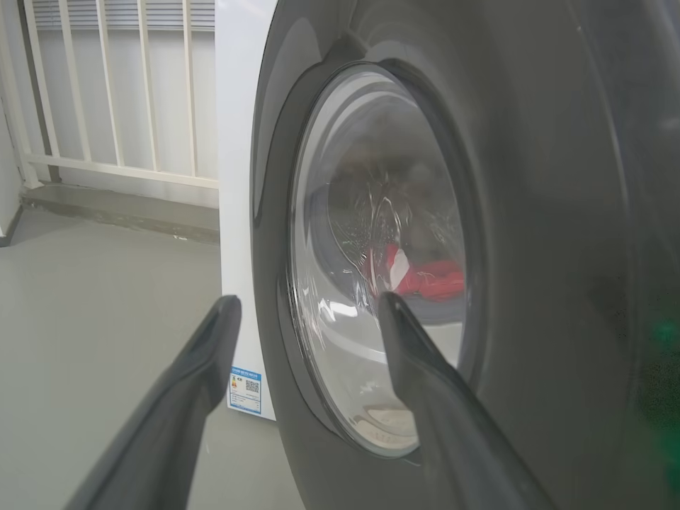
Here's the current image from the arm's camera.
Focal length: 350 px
Compared with the surface at 66,398, the white railing at pixel 110,92 is farther from the lens by sixty-three centimetres.
Compared with the surface at 2,444, the surface at 18,111 is farther from the lens by seventy-eight centimetres.
Compared with the surface at 206,285, the surface at 47,197 is farther from the lens by thirty centimetres.
From the viewpoint of this photo, the small blue label at pixel 246,389 is sixty-four centimetres away.
The front-to-back separation from the surface at 93,314 back to the surface at 167,241 is fifty-one centimetres.
The 3D distance between the small blue label at pixel 246,389 and the surface at 206,285 comes to fifty-nine centimetres.
